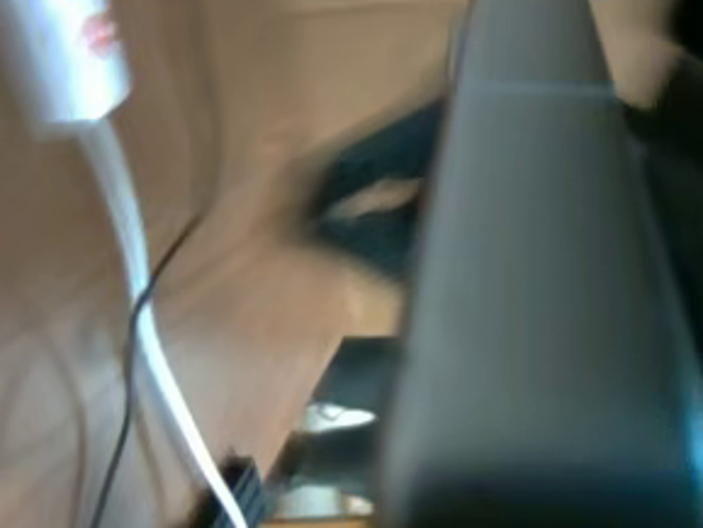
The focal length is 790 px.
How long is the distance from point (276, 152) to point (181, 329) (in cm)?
25.6

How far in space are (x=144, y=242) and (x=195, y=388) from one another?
13.3cm

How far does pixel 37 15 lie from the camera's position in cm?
49.5

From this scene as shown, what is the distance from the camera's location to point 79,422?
537 mm

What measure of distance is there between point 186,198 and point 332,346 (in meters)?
0.355

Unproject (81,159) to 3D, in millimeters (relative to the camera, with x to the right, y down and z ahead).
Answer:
(-169, -67, 551)

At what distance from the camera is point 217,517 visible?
0.662 m

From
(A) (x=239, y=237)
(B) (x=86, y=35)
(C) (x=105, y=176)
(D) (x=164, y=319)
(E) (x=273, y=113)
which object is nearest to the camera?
(B) (x=86, y=35)

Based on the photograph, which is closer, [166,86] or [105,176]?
[105,176]

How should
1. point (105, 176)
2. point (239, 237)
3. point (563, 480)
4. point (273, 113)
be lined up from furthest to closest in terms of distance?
1. point (273, 113)
2. point (239, 237)
3. point (105, 176)
4. point (563, 480)

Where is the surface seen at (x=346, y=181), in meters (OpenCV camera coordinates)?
(0.000, -0.014, 0.138)

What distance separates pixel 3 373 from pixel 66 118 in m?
0.158

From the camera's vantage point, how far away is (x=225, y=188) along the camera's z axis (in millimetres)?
735

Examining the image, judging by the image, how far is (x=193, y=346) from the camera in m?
0.670

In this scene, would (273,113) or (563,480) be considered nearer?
(563,480)

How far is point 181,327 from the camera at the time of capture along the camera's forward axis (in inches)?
25.81

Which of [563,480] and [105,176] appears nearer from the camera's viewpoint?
[563,480]

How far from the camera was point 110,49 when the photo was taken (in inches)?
21.39

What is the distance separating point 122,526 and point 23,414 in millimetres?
126

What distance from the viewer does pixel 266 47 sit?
0.835 metres

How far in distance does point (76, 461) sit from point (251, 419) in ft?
0.806

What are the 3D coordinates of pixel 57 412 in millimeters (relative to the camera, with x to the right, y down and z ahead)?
(-175, 91, 518)

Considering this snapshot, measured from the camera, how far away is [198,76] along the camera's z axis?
69.7 centimetres
